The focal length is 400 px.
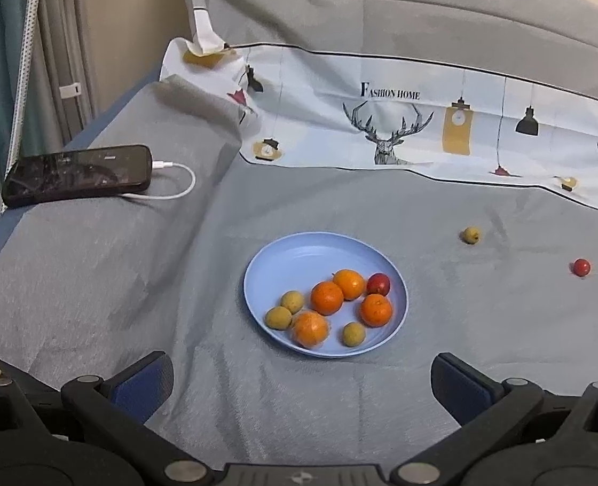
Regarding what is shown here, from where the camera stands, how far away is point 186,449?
327mm

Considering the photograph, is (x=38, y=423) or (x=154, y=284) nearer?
(x=38, y=423)

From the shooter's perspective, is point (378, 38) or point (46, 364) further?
point (378, 38)

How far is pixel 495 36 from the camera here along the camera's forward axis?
2.139 ft

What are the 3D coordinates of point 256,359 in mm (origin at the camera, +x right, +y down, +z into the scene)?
(-45, 119, 398)

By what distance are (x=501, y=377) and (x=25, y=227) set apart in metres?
0.514

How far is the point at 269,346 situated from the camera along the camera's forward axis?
1.346 feet

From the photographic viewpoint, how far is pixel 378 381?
1.288 ft

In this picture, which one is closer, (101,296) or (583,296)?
(101,296)

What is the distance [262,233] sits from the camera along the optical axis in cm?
55.9

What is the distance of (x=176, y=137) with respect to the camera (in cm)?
47.3

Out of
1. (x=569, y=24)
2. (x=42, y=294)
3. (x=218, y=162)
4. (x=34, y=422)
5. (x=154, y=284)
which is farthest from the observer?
(x=569, y=24)

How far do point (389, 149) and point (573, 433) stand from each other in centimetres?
75.1

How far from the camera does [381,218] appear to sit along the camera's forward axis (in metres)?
0.604

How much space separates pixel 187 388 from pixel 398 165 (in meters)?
0.534

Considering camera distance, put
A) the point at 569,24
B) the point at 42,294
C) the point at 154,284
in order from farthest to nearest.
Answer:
1. the point at 569,24
2. the point at 154,284
3. the point at 42,294

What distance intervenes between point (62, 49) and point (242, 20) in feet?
1.337

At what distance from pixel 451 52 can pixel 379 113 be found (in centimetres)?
19.6

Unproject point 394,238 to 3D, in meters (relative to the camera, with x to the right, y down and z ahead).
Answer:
(0.141, -0.007, 0.576)

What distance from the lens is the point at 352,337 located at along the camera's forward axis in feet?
1.367

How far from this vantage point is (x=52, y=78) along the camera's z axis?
71.9 centimetres

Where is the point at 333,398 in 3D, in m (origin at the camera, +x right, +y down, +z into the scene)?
(0.035, 0.155, 0.375)

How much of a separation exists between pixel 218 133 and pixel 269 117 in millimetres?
237
